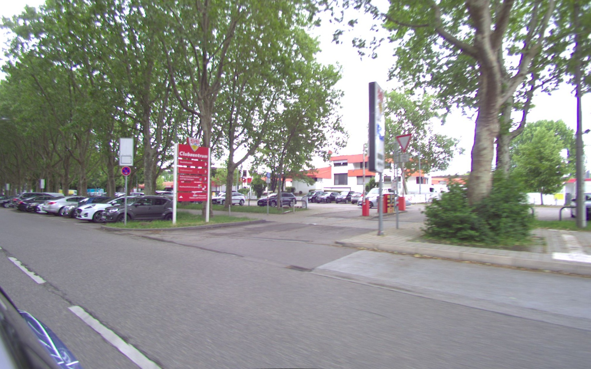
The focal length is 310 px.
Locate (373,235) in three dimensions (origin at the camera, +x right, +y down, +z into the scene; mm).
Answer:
(2774, 1694, 10292)

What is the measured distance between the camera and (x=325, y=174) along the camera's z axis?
5702 centimetres

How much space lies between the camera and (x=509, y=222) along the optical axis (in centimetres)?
838

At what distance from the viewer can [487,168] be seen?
8793mm

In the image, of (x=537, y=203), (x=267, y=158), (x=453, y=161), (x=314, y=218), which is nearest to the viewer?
(x=537, y=203)

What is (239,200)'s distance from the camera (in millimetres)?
30690

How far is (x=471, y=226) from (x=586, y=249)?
2.38m

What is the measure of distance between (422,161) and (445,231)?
3083 centimetres

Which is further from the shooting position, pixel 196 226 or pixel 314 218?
pixel 314 218

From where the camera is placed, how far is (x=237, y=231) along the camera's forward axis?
42.3 ft

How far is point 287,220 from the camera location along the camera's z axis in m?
17.8

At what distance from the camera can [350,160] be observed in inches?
2197

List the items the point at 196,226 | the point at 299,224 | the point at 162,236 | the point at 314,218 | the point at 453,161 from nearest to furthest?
1. the point at 162,236
2. the point at 196,226
3. the point at 299,224
4. the point at 314,218
5. the point at 453,161

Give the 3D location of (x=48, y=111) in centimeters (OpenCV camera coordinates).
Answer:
(-2591, -753, 3279)

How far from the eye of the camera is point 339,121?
24.2m

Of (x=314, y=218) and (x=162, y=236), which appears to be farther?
(x=314, y=218)

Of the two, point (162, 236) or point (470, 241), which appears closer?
point (470, 241)

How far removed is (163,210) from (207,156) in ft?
15.0

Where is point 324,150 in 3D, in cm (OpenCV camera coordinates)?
(266, -252, 2415)

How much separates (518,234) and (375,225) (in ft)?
22.5

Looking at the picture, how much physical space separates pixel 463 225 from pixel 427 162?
1244 inches

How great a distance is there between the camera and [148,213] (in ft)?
53.9

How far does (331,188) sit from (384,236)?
48792 mm
